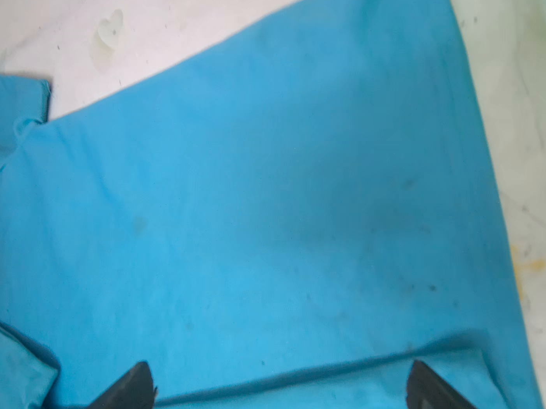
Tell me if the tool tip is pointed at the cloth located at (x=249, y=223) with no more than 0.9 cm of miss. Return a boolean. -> False
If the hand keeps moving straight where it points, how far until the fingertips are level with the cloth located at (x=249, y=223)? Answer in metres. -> 0.105 m
